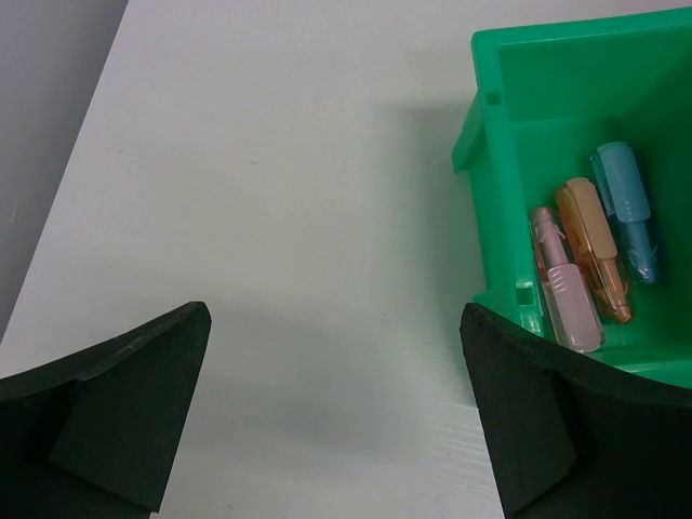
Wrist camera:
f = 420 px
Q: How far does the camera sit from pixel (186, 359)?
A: Around 132 millimetres
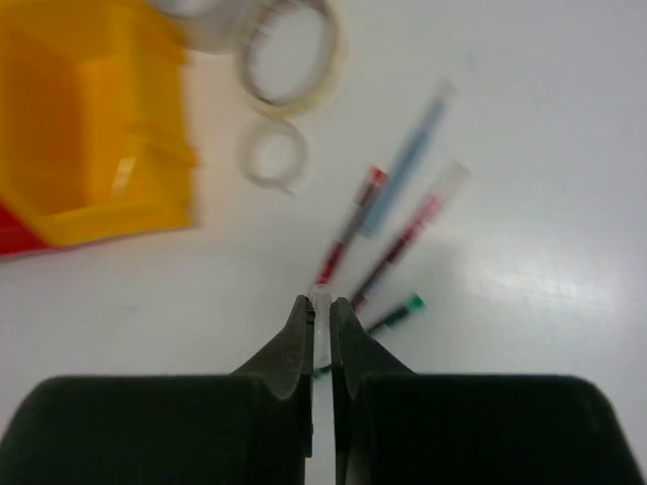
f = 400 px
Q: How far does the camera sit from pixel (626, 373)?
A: Around 234 millimetres
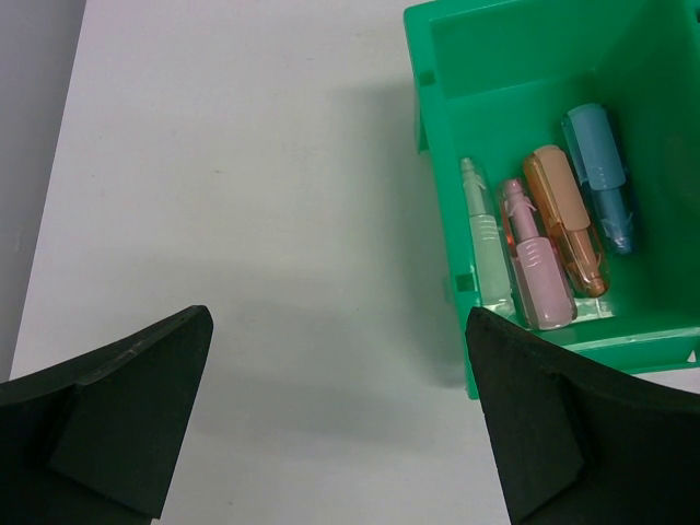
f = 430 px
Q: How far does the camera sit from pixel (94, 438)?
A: Around 84 millimetres
